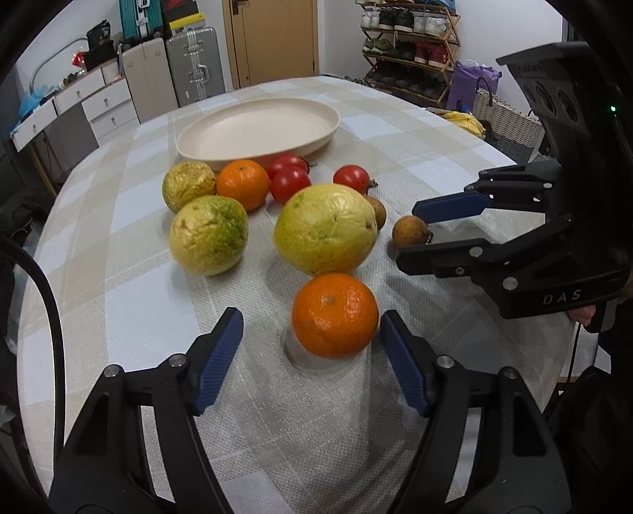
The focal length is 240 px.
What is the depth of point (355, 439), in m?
0.102
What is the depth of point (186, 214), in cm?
14.6
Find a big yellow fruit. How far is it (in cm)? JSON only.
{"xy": [326, 231], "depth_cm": 13.1}
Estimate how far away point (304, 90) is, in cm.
52.8
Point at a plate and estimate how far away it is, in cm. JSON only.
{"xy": [262, 129], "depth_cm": 34.8}
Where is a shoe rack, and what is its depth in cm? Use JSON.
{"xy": [445, 70], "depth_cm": 121.5}
